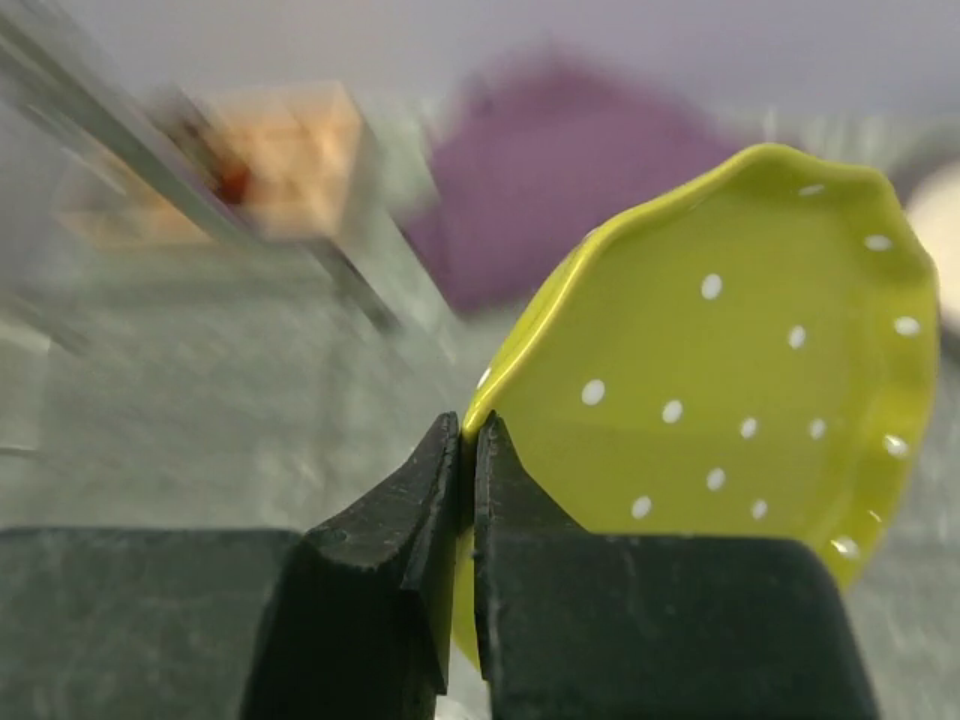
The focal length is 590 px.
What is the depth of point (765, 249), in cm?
17.3
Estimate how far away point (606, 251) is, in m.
0.151
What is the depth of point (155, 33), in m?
0.670
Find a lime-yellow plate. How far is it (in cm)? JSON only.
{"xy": [717, 371], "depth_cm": 17.6}
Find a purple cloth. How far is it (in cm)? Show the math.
Location: (561, 146)
Edge pixels: (414, 250), (649, 89)
Size in the image = sqrt((649 - 414)^2 + (250 - 89)^2) = 285 px
True size ≈ 28.9 cm
Distance = focal length * true size / size in the image = 590 * 28.9 / 285 = 59.8 cm
